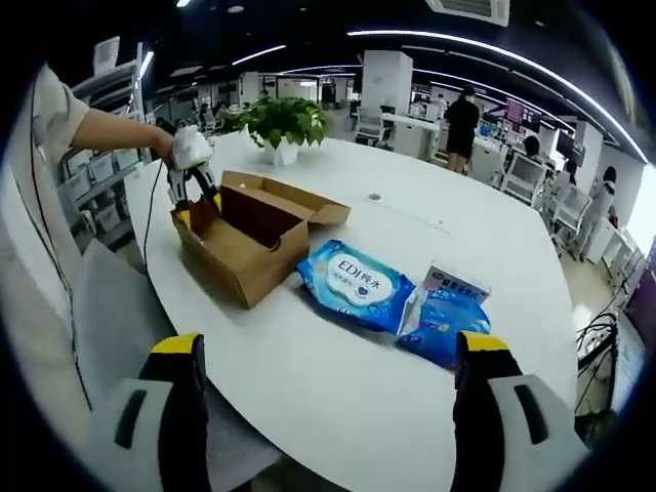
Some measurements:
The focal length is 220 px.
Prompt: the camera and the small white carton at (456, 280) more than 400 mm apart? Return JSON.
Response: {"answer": false}

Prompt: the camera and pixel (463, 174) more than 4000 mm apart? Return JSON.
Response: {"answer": false}

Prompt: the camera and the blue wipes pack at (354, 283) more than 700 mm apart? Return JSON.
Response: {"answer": false}

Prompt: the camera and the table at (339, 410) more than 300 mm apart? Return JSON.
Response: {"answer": false}

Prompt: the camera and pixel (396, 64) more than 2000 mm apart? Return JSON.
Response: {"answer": true}

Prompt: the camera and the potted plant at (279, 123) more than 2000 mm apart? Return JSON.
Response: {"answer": false}

